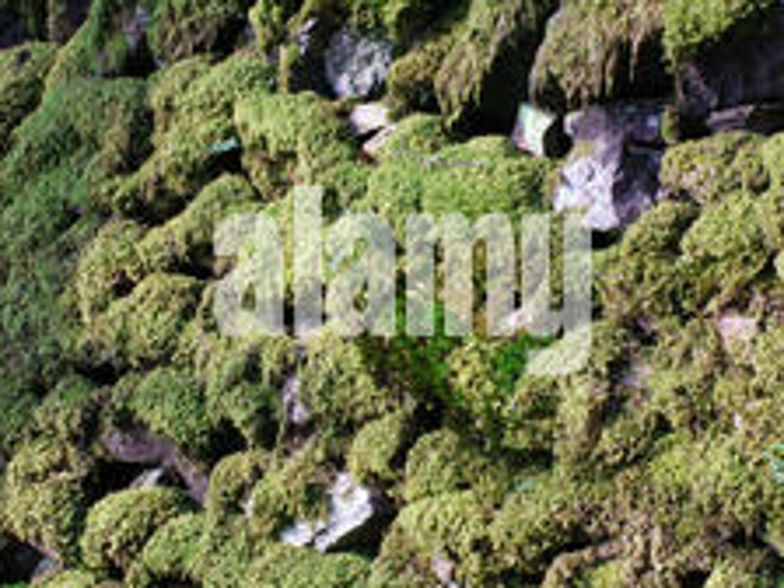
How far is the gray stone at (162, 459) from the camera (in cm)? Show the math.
Endpoints: (103, 431), (208, 482)
Actual size: about 28.1 cm
Size in the image = sqrt((208 - 103)^2 + (482 - 431)^2) = 117 px
Focal length: about 1410 px
Depth = focal length * actual size / size in the image = 1410 * 28.1 / 117 = 338.6 cm
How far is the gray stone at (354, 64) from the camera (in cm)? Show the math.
Endpoints: (348, 29), (348, 100)
Actual size: about 16.9 cm
Size in the image = 100 - 29 = 71 px
Depth = focal length * actual size / size in the image = 1410 * 16.9 / 71 = 335.6 cm
